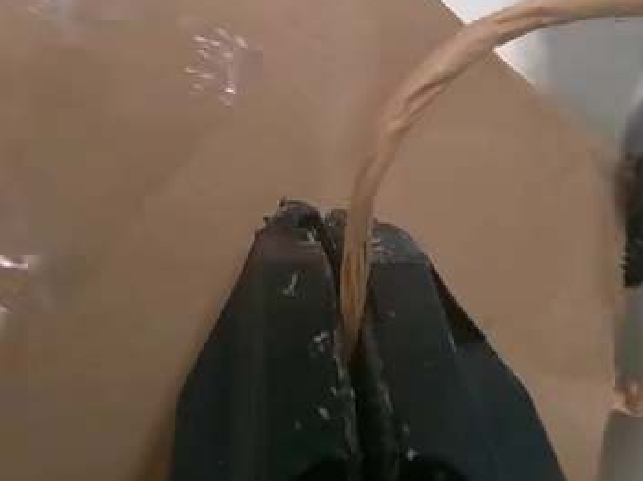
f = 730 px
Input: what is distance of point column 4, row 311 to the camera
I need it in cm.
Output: 8.6 centimeters from the camera.
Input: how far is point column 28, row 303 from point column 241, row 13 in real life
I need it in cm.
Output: Estimated: 6.0 centimeters.
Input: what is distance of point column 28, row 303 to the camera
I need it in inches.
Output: About 3.4 inches.
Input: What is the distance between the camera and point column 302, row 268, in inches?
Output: It's about 3.0 inches away.
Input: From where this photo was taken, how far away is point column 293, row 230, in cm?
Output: Maybe 8.0 centimeters.
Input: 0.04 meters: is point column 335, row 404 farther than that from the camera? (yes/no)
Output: yes
